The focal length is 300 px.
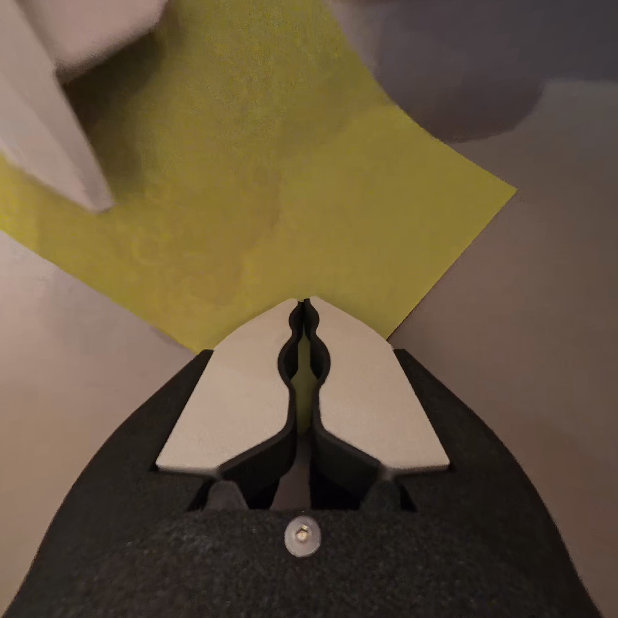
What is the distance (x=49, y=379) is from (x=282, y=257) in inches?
5.54

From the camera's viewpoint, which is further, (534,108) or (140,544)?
(534,108)

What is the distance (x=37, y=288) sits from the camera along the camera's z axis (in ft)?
0.563

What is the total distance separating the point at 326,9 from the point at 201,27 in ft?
0.206

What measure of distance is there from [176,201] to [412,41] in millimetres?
146

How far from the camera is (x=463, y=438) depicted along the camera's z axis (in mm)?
67

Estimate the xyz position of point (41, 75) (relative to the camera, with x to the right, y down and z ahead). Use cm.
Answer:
(-6.1, -5.3, 7.2)

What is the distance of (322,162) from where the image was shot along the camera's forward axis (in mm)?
156

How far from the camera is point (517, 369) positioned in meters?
0.127

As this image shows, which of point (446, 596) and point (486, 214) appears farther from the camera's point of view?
point (486, 214)

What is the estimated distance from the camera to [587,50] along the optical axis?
0.149 m

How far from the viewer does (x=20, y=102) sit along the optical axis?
2.81 inches

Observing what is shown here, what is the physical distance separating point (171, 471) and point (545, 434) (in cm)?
13.9

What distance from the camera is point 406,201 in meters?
0.149

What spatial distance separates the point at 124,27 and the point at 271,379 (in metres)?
0.101

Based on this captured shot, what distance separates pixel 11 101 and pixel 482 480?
130 millimetres

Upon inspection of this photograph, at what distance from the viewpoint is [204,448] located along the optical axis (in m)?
0.065

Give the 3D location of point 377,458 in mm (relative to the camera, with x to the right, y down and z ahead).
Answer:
(15, 32, 63)

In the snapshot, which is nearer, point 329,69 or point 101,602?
point 101,602

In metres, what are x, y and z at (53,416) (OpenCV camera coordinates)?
(-0.133, 0.056, 0.156)

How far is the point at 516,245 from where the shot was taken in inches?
5.39
